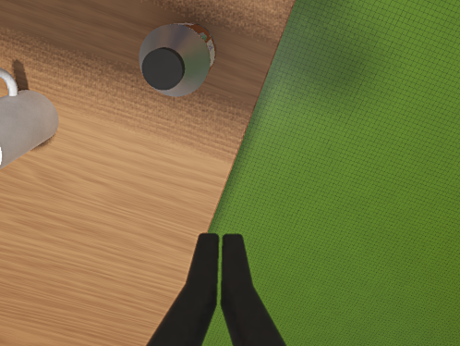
- Is the bottle at 170,64 higher or lower than the gripper's aim point in the wrist camera, and by what distance?
- 45 millimetres up
- Could you work out how far sideways the hand needs to shift to line up with the bottle at 170,64?
- 39 millimetres left
- what sideways move puts the gripper in line with the spot at 46,124?
- 215 millimetres left
- Does the mug at 1,118 appear on the left or right relative to the tool tip?
- left
- What's the camera's distance to the bottle at 170,64?
- 237 millimetres
